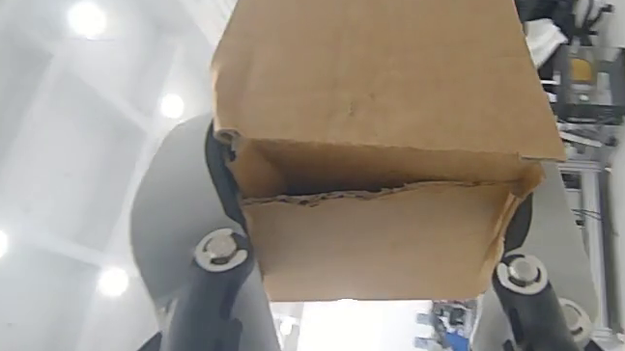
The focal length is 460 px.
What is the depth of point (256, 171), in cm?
10.3
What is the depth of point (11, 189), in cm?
497.6
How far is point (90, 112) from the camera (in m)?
5.881
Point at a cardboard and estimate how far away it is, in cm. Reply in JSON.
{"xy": [382, 109], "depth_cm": 10.2}
